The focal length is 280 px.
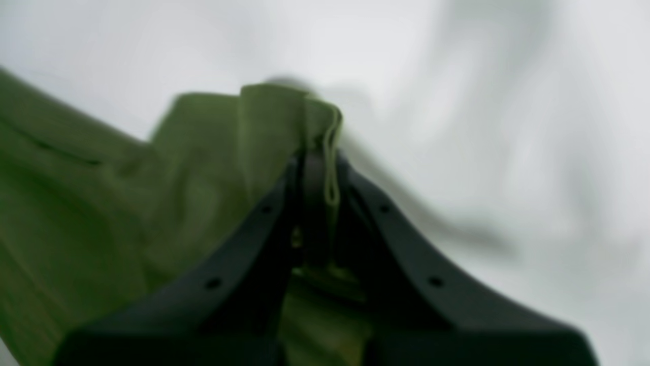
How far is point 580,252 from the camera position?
107 mm

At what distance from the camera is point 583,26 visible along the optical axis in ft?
0.364

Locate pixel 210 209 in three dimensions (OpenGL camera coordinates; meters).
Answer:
(-0.056, -0.013, -0.137)

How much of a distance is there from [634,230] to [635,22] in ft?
0.268

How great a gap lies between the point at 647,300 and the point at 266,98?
17.0 centimetres

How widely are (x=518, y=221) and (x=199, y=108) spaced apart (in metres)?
0.157

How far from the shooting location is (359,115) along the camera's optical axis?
0.132 meters

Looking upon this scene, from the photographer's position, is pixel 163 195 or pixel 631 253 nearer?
pixel 631 253

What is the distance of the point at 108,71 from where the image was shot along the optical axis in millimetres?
176

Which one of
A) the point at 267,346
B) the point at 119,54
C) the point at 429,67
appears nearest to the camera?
the point at 267,346

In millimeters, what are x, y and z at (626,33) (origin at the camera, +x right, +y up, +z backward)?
(119, 59, -107)

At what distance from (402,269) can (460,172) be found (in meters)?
0.075

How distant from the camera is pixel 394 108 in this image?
129 mm

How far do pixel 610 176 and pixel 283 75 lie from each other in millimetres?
148

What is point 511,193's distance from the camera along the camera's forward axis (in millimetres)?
115

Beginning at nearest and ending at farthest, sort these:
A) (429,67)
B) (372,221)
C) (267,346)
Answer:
(267,346), (372,221), (429,67)

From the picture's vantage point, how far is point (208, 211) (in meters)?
0.137

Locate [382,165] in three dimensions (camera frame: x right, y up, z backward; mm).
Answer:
(26, 8, -128)

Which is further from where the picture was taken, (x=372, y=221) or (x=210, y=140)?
(x=210, y=140)

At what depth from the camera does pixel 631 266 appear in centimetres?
10.3

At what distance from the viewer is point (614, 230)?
0.345 ft

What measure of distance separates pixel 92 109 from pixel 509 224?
0.238 metres

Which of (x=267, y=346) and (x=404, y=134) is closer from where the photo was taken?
(x=267, y=346)
